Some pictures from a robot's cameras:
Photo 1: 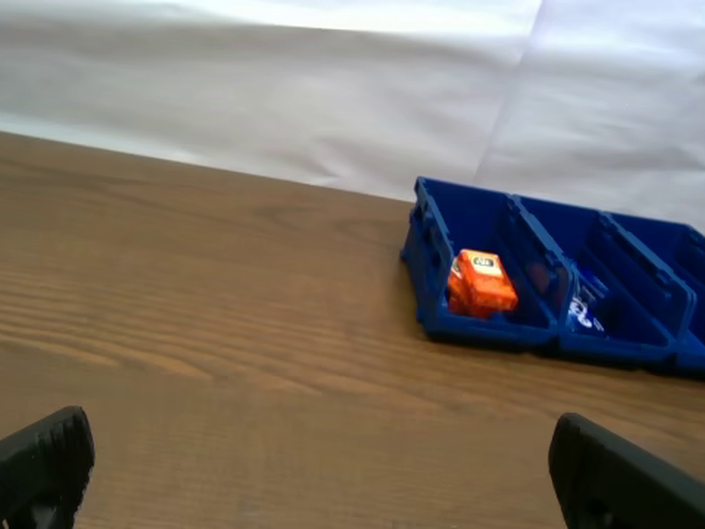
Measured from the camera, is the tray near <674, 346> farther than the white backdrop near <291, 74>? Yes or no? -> no
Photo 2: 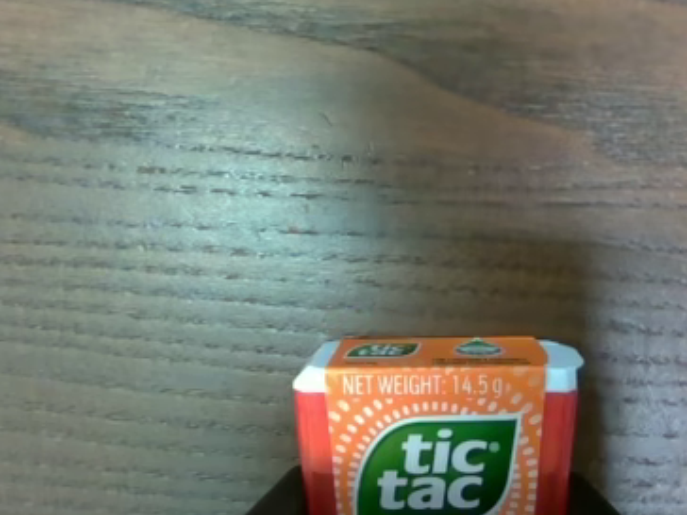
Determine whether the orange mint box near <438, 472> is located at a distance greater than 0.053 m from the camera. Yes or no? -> yes
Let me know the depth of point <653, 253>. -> 0.087 m
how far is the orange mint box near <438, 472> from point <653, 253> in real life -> 0.046 m
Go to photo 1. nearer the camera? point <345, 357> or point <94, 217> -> point <345, 357>
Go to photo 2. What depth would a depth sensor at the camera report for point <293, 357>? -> 0.095 m
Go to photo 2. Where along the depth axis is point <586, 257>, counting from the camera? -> 0.088 m
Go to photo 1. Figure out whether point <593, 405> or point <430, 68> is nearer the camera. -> point <593, 405>
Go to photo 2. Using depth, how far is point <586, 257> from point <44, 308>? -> 0.082 m
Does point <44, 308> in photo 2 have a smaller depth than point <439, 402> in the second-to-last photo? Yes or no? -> yes
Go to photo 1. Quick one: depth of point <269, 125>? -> 0.558 m
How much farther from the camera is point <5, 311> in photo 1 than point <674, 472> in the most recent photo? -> 0.221 m
